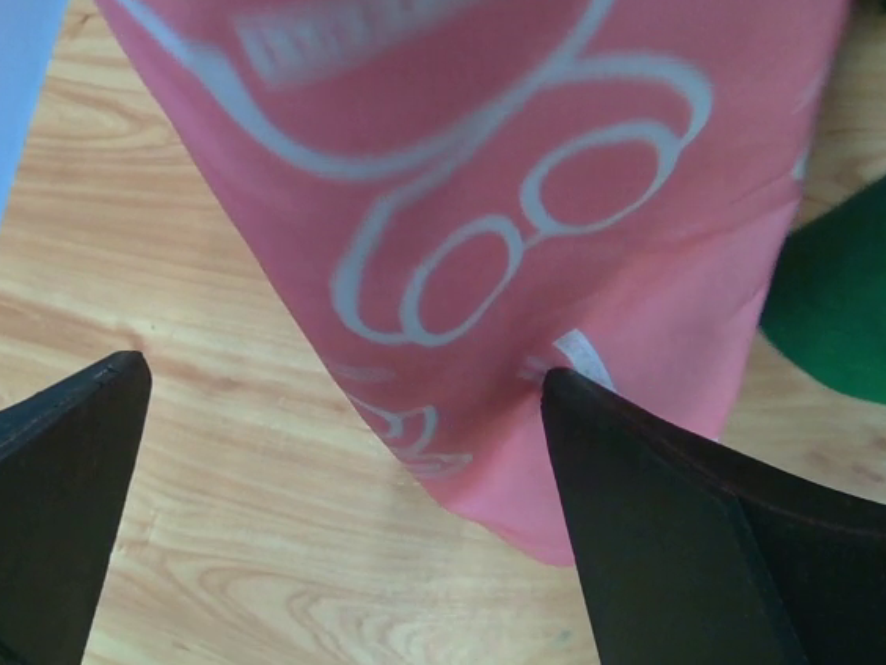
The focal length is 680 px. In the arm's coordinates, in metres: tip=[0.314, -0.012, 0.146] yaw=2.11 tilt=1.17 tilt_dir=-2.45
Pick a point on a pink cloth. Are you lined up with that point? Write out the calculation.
Pink cloth: pixel (547, 194)
Where the gripper would land if it went straight down: (459, 428)
Offset right in the picture ≈ 0.048 m
Offset up in the picture ≈ 0.019 m
Picture right, in the arm's axes = (cos(yaw), sin(yaw)) = (cos(2.11), sin(2.11)) = (-0.513, 0.858)
Picture up, in the arm's axes = (-sin(yaw), cos(yaw)) = (-0.858, -0.513)
Move = offset right · picture right + offset up · picture up = 0.048 · (-0.513, 0.858) + 0.019 · (-0.858, -0.513) = (-0.041, 0.031) m
Target = tip + move = (0.314, -0.012) + (-0.041, 0.031) = (0.273, 0.019) m
Distance to move = √((-0.041)² + 0.031²) = 0.051 m
Lined up (within 0.02 m)? 0.051 ≥ 0.02, so no
